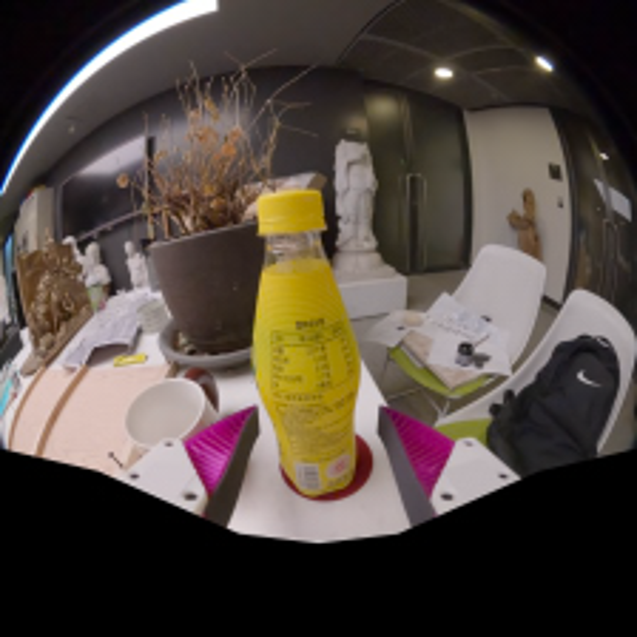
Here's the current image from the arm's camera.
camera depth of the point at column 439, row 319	99.9 cm
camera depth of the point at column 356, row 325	209.7 cm
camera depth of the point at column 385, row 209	273.6 cm
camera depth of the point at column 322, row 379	11.4 cm
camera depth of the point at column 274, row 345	11.2 cm
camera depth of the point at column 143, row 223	196.2 cm
